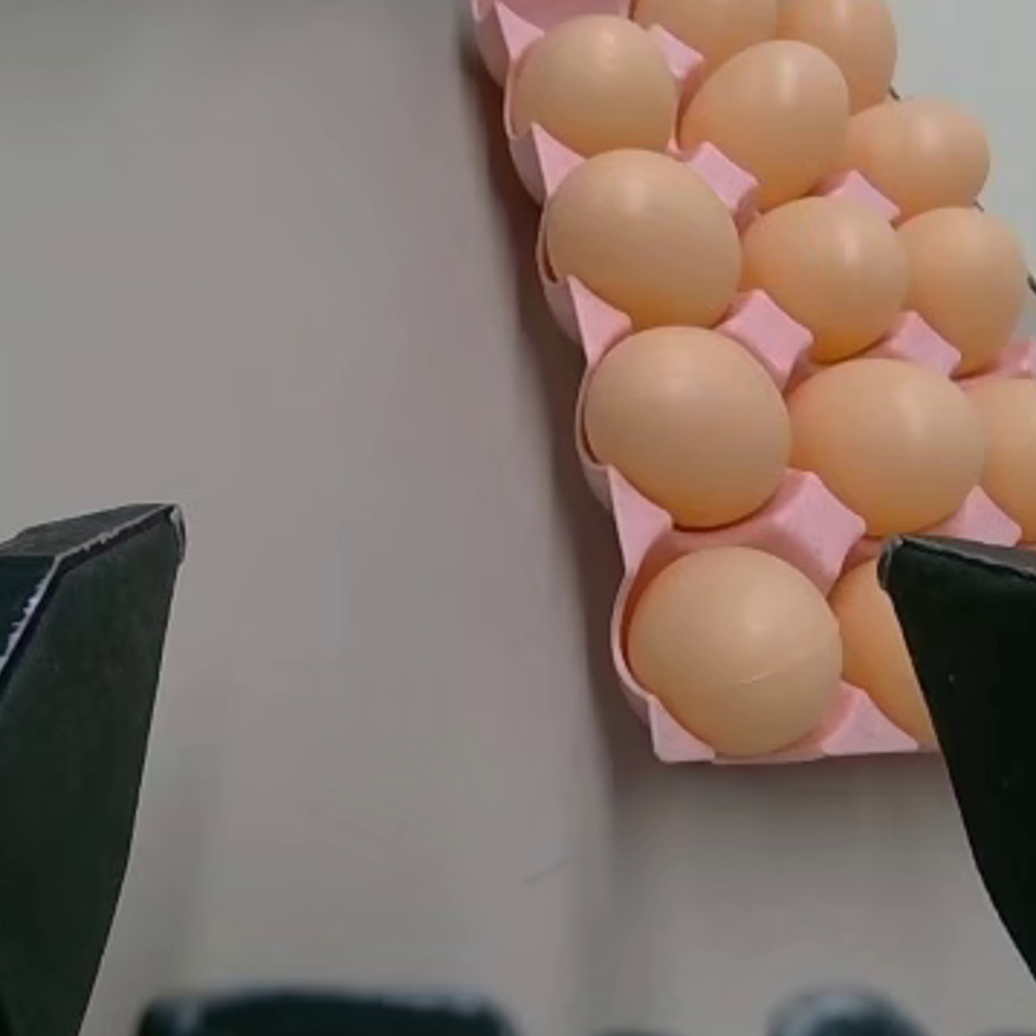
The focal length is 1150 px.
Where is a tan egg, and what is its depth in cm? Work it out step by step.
Position in the image: (889, 435)
Opposite edges: (819, 373), (959, 502)
Apparent size = sqrt((959 - 819)^2 + (502 - 373)^2) = 190 px
Actual size ≈ 4.0 cm
Distance from the camera = focal length * actual size / apparent size = 1150 * 4.0 / 190 = 24.2 cm
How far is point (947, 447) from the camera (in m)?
0.240
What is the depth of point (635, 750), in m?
0.232
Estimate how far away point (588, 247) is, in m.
0.244
